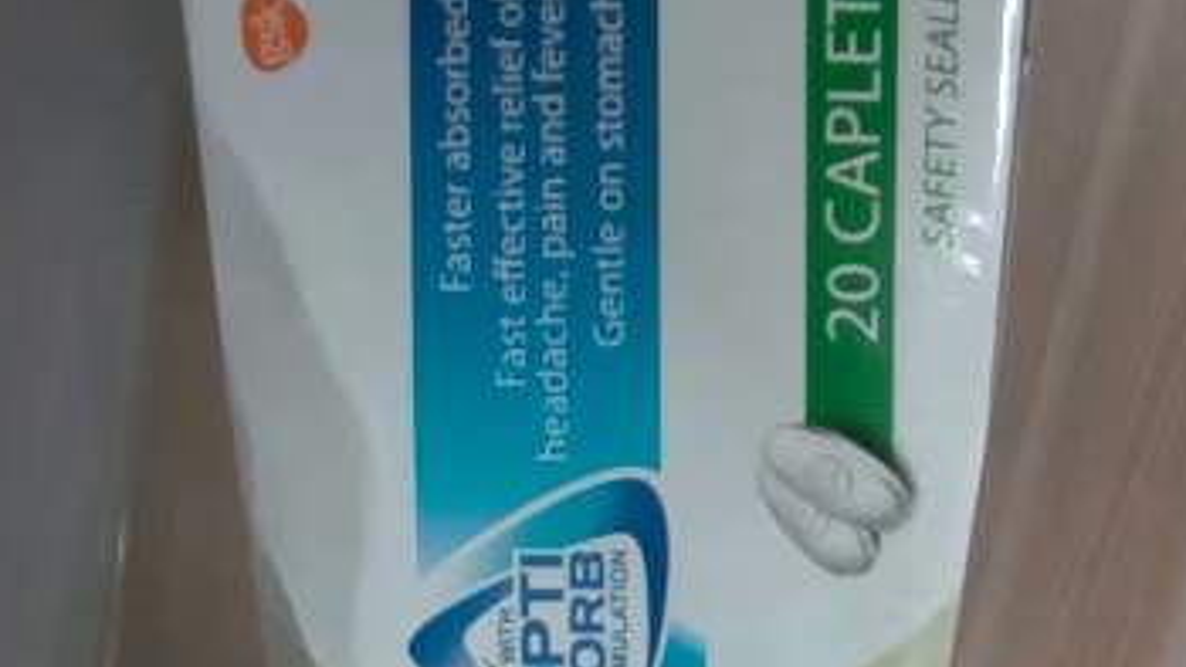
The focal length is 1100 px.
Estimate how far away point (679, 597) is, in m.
0.067
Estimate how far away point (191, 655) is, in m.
0.195
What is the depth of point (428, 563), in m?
0.068
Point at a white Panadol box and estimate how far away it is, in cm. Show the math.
Position in the image: (608, 133)
Edges: (249, 479), (978, 473)
Apparent size = sqrt((978 - 249)^2 + (479 - 473)^2) = 729 px
Physical size: about 4.5 cm
Depth = focal length * physical size / apparent size = 1100 * 4.5 / 729 = 6.8 cm
